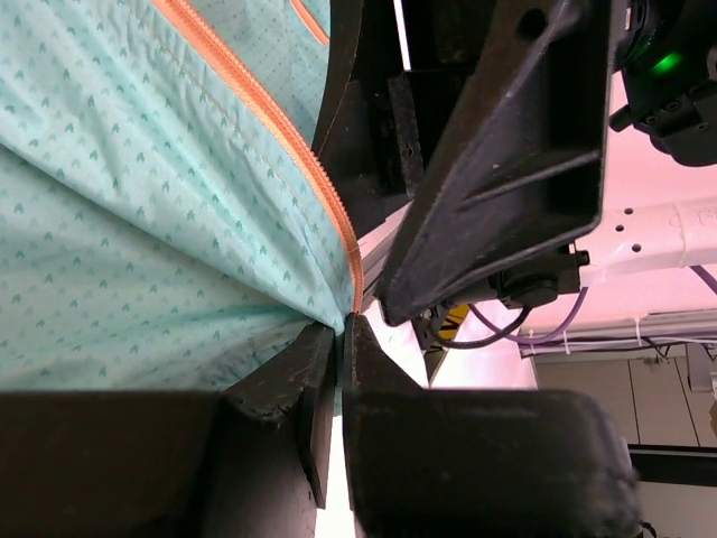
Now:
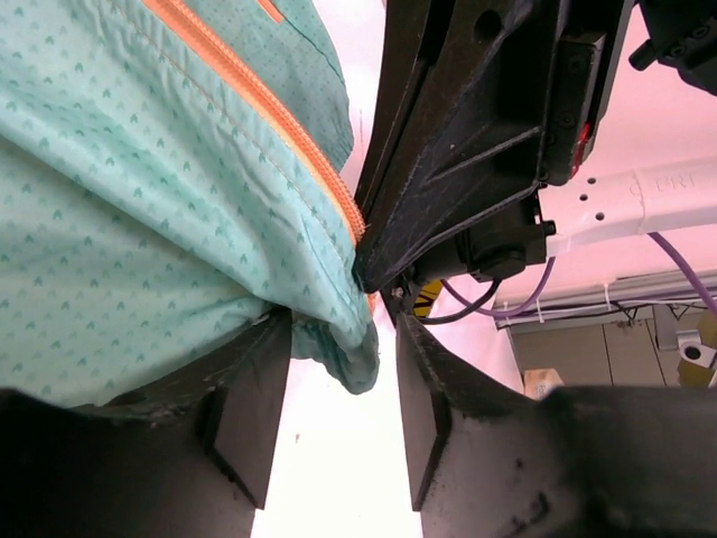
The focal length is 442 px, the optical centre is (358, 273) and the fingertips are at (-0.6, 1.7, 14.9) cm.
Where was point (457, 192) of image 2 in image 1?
[503, 222]
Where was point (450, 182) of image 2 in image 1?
[494, 207]
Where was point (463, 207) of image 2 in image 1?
[510, 242]
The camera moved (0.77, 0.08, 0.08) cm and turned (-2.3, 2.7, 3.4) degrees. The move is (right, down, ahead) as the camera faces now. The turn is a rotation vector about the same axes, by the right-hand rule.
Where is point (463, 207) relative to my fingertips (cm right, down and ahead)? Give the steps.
In image 1: (510, 242)
Lens distortion: small
Without the rotation = (510, 242) rotated by (2.3, -2.7, -3.4) degrees = (485, 216)
Shift in x = 485 - 463 = 22 px
Pixels from centre = 485 - 358 = 127 px
Depth = (focal length * move right - pixels from centre * move ahead) / shift = (442 * 0.77 - 127 * 0.08) / 22 = (340.34 - 10.16) / 22 = 330.18 / 22 = 15.0 cm
Right of the camera = (x - centre x) * depth / focal length = (463 - 358) * 15.0 / 442 = 3.6 cm
Down from the camera = (y - centre y) * depth / focal length = (207 - 273) * 15.0 / 442 = -2.2 cm
Offset = (right, down, depth) - fingertips = (3.6, -2.2, 15.0) - (-0.6, 1.7, 14.9) = (4.2, -3.9, 0.1) cm
Between the fingers? no
